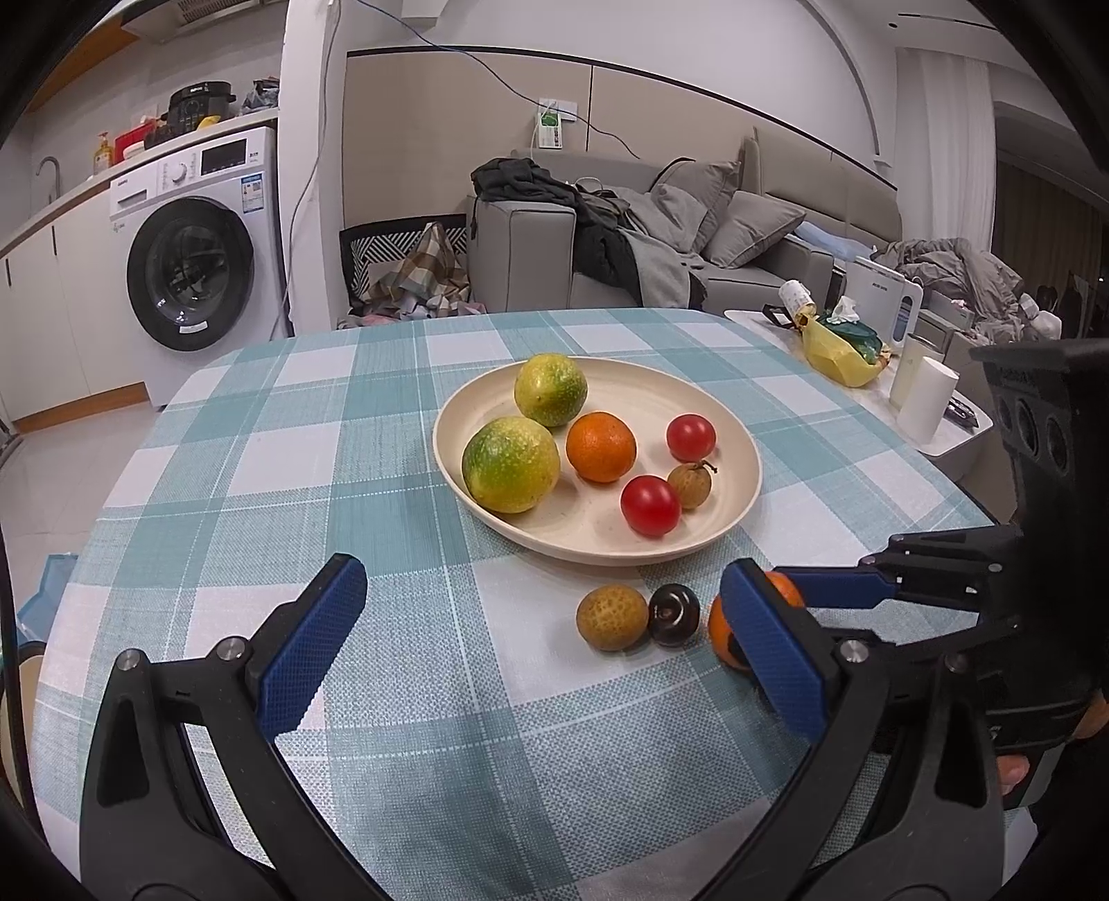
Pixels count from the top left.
Edge to edge, the small red cherry tomato at pixel <649, 502> spans 28 millimeters.
The cream plate sits 218 millimeters from the camera.
From the small red cherry tomato at pixel <649, 502> to the cream plate at pixel <575, 524> it is 41 millimeters.
In this image, the depth of the small red cherry tomato at pixel <649, 502> is roughly 199 millimeters.
